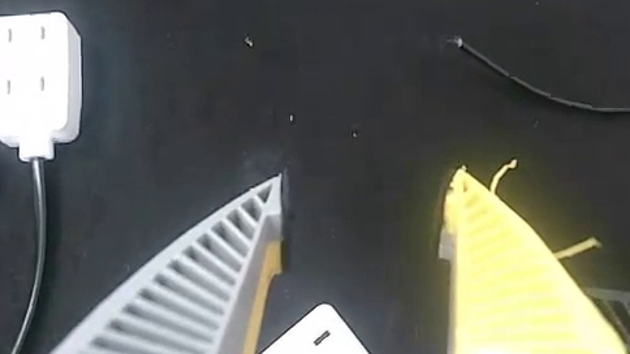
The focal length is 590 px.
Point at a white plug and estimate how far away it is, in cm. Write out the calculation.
Location: (31, 60)
Edge pixels: (33, 14), (33, 158)
Size in the image = 158 - 14 = 144 px
Actual size ≈ 5.9 cm
Depth = focal length × actual size / size in the image = 590 × 5.9 / 144 = 24.2 cm
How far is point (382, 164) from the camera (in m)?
0.250
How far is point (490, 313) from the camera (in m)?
0.084
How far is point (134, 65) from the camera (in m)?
0.262
